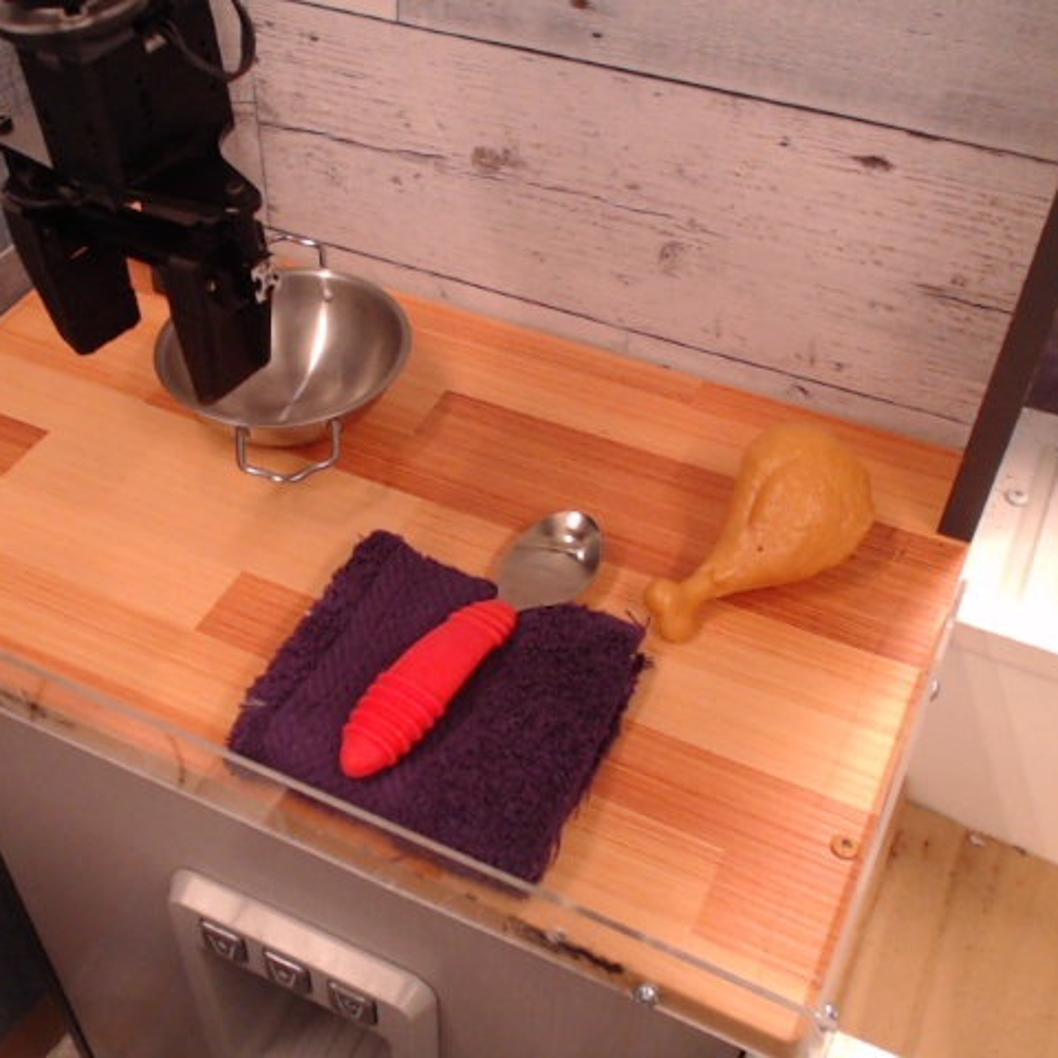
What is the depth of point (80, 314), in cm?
41.1
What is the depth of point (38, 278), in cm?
40.1
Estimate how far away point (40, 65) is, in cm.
34.2
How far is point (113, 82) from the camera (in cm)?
34.0
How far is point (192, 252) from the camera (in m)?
0.355
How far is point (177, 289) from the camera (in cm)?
36.0
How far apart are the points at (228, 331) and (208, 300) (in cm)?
2.5
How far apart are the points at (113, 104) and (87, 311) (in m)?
0.086
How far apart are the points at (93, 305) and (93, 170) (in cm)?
6.6
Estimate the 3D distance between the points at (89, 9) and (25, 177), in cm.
7.4
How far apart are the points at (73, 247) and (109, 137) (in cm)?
6.2
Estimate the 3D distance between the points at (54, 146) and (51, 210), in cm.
3.2
